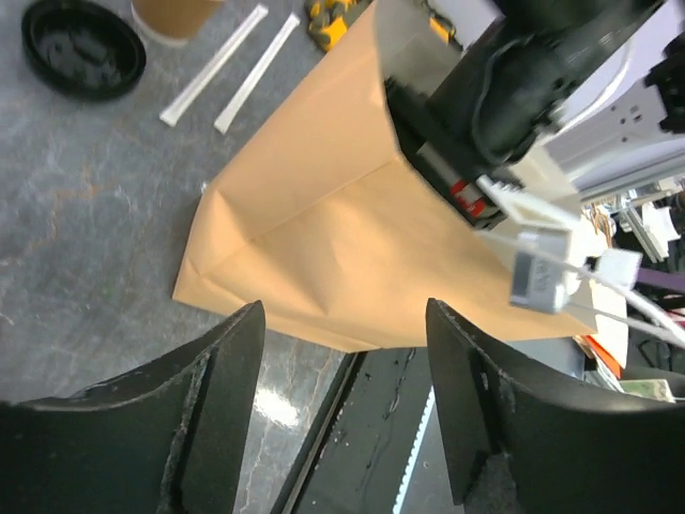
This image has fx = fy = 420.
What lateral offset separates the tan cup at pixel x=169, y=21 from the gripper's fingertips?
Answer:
17.0 centimeters left
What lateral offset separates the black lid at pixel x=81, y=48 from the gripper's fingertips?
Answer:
23.0 centimeters left
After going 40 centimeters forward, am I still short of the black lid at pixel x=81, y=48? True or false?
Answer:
false
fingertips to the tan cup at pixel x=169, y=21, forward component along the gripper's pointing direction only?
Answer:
35.0 centimeters
